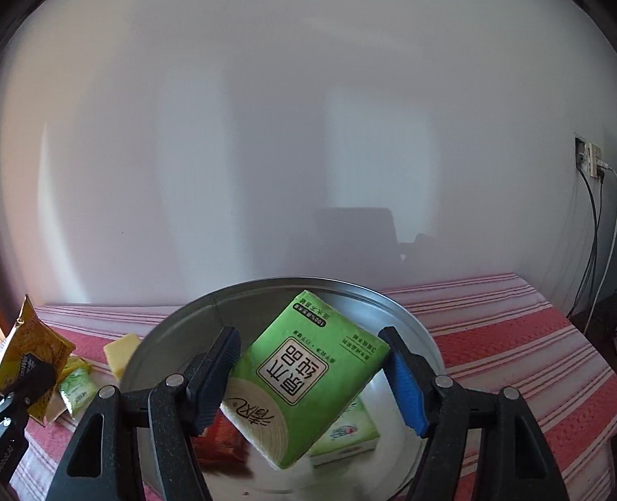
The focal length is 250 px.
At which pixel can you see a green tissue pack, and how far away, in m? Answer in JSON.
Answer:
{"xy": [305, 376], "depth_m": 0.085}

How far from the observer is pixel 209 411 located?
0.067m

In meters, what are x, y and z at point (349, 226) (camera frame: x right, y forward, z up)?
(0.056, 0.336, 0.032)

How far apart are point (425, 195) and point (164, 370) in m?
0.388

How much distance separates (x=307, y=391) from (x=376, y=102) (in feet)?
1.050

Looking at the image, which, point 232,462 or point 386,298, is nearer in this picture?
point 232,462

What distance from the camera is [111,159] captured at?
290 mm

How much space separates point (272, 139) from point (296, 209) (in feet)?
0.320

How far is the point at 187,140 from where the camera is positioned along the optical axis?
0.289 meters

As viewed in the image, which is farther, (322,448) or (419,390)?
(322,448)

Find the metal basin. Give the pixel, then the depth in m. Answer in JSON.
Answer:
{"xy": [411, 323], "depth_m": 0.212}

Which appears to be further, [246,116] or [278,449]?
[246,116]

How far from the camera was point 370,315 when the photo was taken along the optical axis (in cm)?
25.4

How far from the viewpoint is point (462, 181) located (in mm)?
308

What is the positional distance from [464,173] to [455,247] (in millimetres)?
116

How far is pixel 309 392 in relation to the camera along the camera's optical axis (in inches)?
3.20

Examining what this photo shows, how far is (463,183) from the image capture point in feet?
1.015

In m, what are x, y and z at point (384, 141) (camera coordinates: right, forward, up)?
(0.097, 0.293, 0.141)

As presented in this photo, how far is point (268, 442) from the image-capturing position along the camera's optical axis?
0.232ft
